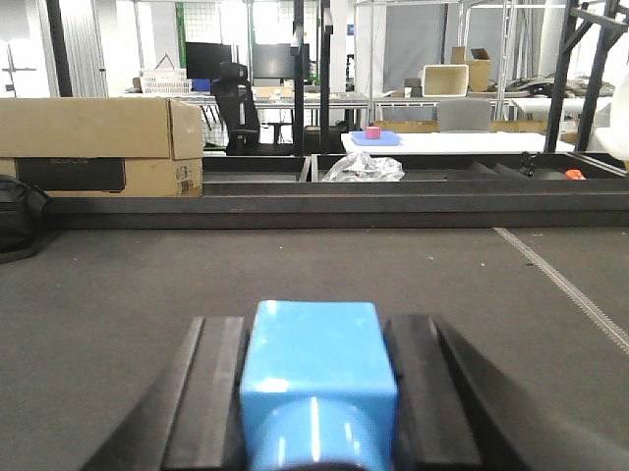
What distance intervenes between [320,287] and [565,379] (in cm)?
37.1

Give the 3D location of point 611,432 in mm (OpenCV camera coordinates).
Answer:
(303, 216, 494)

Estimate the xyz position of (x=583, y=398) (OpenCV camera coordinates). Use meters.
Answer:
(0.303, 0.202, 0.548)

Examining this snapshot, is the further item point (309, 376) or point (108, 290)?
point (108, 290)

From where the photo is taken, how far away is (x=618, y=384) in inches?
22.49

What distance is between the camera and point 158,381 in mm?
88

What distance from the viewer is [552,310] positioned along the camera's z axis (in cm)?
73.2

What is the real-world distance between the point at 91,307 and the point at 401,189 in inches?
32.47

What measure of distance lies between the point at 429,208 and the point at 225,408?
1.007 metres

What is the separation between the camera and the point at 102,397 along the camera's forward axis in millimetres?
553

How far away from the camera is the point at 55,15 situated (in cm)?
191.9

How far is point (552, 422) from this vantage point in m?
0.074

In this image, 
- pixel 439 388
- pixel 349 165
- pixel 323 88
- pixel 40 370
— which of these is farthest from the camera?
pixel 323 88

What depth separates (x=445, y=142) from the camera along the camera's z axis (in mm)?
2318

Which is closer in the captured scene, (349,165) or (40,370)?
(40,370)

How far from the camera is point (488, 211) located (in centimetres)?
105.4

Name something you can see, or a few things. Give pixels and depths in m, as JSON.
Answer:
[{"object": "light blue block", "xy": [316, 364], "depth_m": 0.087}]

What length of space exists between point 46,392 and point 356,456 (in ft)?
1.971
